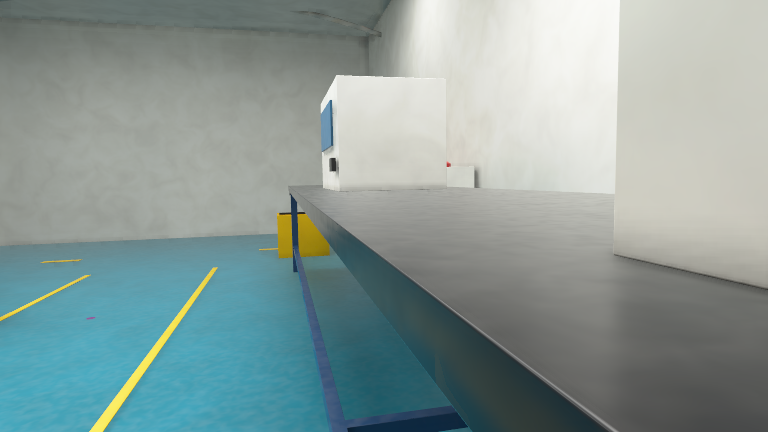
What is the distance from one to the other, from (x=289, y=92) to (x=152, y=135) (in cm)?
226.9

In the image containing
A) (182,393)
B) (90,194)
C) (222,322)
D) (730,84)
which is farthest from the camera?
(90,194)

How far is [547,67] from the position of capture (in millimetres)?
2703

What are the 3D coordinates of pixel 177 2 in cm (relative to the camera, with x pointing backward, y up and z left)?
(-616.2, 290.9, 281.3)

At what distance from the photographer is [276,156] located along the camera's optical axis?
7618 millimetres

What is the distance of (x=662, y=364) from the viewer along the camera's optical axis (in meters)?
0.153

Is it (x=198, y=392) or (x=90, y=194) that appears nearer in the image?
(x=198, y=392)

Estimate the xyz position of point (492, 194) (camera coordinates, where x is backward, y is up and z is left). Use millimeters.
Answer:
(-1545, 73, -371)

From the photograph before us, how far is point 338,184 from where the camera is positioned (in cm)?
221.1

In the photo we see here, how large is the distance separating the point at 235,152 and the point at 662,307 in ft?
25.504

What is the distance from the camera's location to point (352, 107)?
216.7cm

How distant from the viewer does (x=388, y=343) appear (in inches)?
99.49

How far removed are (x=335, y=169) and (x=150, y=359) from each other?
1.379 m

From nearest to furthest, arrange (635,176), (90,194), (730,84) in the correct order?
(730,84), (635,176), (90,194)

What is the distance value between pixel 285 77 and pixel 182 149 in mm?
2043

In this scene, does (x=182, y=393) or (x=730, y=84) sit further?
(x=182, y=393)

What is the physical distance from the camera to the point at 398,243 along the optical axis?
443 millimetres

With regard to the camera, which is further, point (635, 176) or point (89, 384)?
point (89, 384)

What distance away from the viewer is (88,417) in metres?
1.789

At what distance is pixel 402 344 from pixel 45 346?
6.669 ft

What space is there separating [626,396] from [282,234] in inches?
209.43

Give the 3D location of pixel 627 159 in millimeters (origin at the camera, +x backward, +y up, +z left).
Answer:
(-338, 42, -182)

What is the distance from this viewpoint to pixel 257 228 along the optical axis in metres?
7.641
